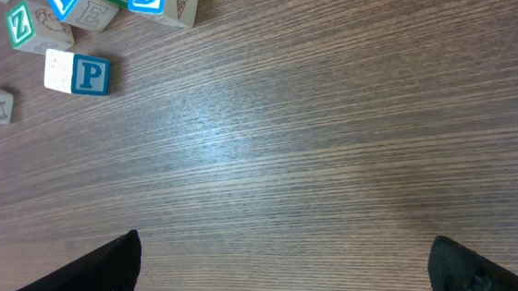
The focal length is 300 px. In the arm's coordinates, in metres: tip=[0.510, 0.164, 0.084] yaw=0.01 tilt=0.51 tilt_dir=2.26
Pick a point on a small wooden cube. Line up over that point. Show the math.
Small wooden cube: pixel (77, 72)
Going straight down, the gripper lands at: (336, 192)
Error right in the image: about -0.187 m
Error up in the image: about 0.079 m
Image right, in the arm's axes = (cos(yaw), sin(yaw)) = (cos(0.01), sin(0.01)) = (1.000, 0.010)
Image up, in the arm's axes = (-sin(yaw), cos(yaw)) = (-0.010, 1.000)
Move = error right * image right + error up * image up = -0.187 * (1.000, 0.010) + 0.079 * (-0.010, 1.000) = (-0.188, 0.077) m
Target = tip + move = (0.510, 0.164) + (-0.188, 0.077) = (0.322, 0.241) m
Distance to move = sqrt((-0.188)^2 + 0.077^2) = 0.203 m
Lined up already (within 0.02 m)? 0.203 >= 0.02, so no
